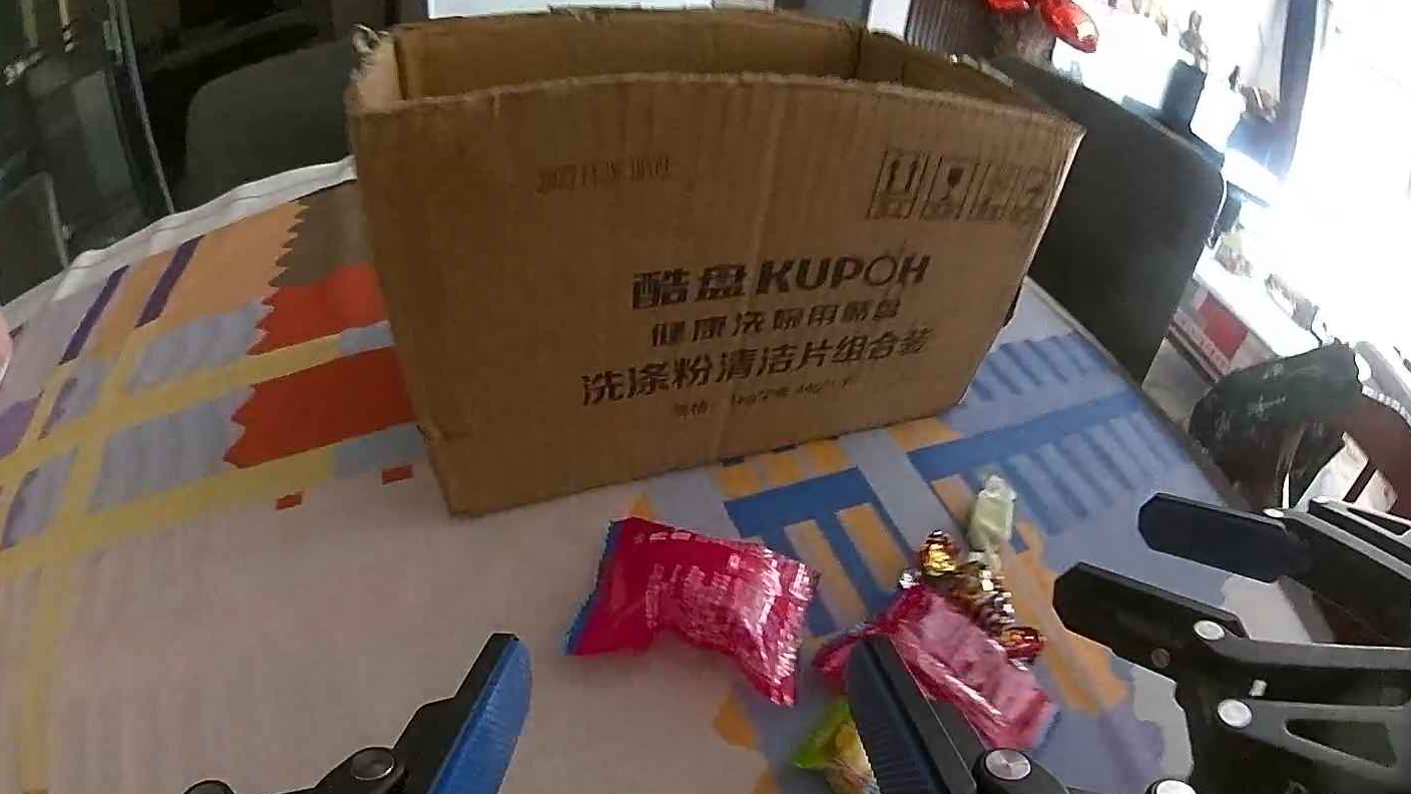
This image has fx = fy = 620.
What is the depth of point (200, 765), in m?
0.14
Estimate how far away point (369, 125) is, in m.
0.10
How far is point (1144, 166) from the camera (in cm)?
48.7
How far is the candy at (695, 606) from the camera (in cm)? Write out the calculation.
Physical size ≈ 6.4 cm
Endpoints: (595, 583), (801, 632)
Size in the image = √((801 - 595)² + (632 - 583)²) = 212 px
Depth = focal length × physical size / size in the image = 620 × 6.4 / 212 = 18.7 cm
